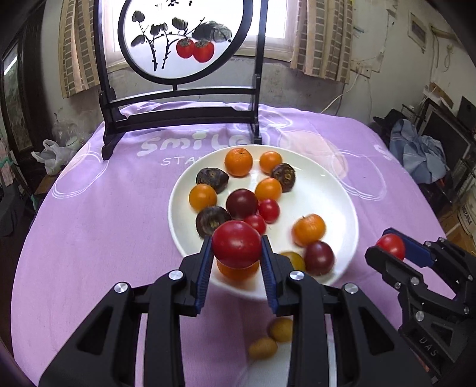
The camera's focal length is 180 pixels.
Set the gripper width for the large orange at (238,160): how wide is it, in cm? 4.4 cm
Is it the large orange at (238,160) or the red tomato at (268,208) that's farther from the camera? the large orange
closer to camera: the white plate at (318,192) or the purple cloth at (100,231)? the purple cloth
